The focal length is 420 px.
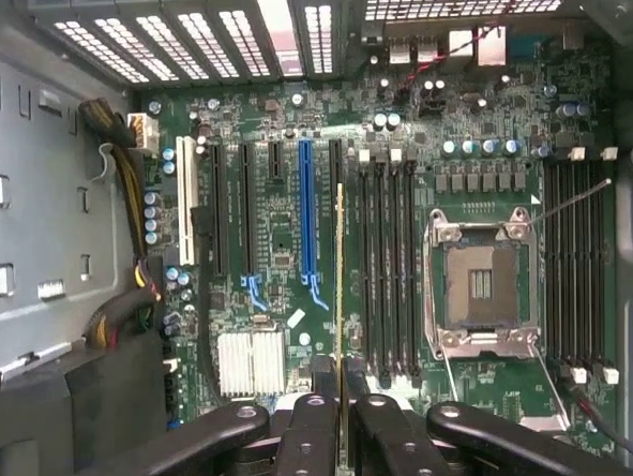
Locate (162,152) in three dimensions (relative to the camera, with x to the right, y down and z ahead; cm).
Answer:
(-10.8, -6.0, 29.7)

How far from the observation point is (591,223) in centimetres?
28.2

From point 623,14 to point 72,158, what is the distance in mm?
303

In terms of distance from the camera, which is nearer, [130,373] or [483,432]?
[483,432]

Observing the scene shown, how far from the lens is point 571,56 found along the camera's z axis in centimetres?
27.4

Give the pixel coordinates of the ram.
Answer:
[341,267]

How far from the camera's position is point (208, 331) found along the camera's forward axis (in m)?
0.295

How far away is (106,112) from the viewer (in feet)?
0.758

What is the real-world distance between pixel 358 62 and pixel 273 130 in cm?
7.4

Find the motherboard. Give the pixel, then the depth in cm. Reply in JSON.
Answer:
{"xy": [277, 246], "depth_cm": 29.5}

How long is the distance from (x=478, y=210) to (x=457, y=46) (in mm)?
106

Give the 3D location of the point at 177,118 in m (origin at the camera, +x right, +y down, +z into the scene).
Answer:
(-0.098, -0.084, 0.297)

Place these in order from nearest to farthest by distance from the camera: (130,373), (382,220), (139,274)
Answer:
(130,373)
(139,274)
(382,220)

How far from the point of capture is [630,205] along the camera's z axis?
10.83 inches

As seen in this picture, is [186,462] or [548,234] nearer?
[186,462]

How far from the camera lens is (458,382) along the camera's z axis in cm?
29.0

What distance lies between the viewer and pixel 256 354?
29.0cm

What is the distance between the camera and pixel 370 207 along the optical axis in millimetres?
289

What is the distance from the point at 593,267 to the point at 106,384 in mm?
306
